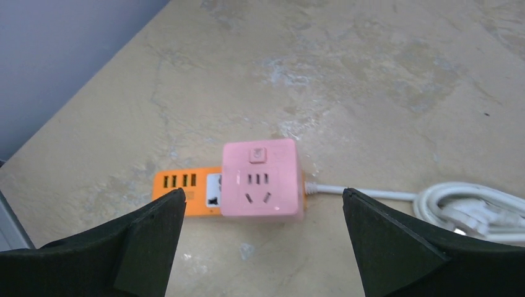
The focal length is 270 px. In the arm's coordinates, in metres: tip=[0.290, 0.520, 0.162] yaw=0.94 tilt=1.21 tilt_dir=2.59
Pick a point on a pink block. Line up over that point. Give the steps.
Pink block: at (261, 192)
Going straight down, the gripper lands at: (277, 214)
Gap right in the image ≈ -0.011 m
Gap up in the image ≈ 0.017 m
Image right, in the arm's axes = (cos(yaw), sin(yaw)) = (cos(0.94), sin(0.94)) = (0.590, 0.808)
Image up, in the arm's axes = (-sin(yaw), cos(yaw)) = (-0.808, 0.590)
Move = gap right · image right + gap up · image up = -0.011 · (0.590, 0.808) + 0.017 · (-0.808, 0.590) = (-0.020, 0.001) m
Target = tip + move = (0.290, 0.520) + (-0.020, 0.001) = (0.270, 0.521) m
Distance to move = √((-0.020)² + 0.001²) = 0.02002 m
Lined up to begin with (within 0.02 m)? 0.02002 ≥ 0.02, so no
